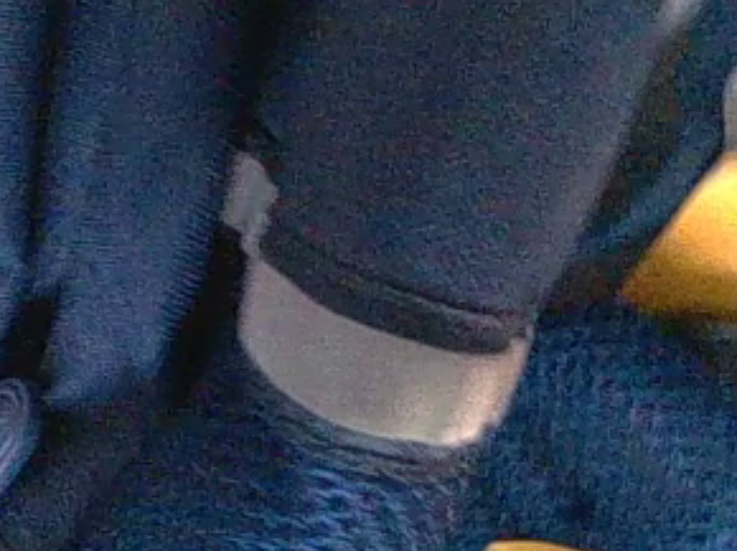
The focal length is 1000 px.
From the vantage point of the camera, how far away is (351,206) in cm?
10.9

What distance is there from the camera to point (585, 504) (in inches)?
6.61

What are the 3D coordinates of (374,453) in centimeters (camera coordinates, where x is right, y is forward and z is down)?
(0.0, 11.1, 1.9)

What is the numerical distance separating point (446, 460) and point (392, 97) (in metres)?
0.04

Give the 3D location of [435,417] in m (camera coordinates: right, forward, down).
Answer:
(0.007, 0.111, 0.015)

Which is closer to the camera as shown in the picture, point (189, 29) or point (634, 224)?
point (189, 29)

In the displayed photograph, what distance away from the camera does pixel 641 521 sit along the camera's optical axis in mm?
163

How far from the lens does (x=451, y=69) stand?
0.10 m

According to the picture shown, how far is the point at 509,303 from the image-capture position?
4.37 inches

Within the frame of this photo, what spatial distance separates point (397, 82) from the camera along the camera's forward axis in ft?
0.34

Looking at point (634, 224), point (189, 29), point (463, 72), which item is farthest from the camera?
point (634, 224)

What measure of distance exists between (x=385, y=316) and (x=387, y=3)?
3.3 centimetres

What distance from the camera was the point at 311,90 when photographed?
11.2cm

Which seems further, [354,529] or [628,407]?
[628,407]

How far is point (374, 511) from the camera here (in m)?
0.11

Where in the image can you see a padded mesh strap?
(367, 547)

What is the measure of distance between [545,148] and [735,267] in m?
0.07
